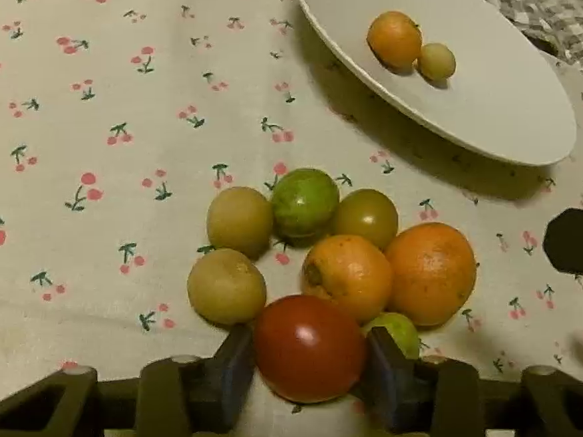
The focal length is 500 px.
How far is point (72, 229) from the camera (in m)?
0.169
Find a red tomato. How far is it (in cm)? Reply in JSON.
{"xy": [308, 342], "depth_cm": 14.8}
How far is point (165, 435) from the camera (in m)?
0.074
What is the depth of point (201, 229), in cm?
19.0
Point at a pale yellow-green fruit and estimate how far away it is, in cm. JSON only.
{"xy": [226, 289], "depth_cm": 16.0}
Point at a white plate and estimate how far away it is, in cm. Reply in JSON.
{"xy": [504, 105], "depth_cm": 32.2}
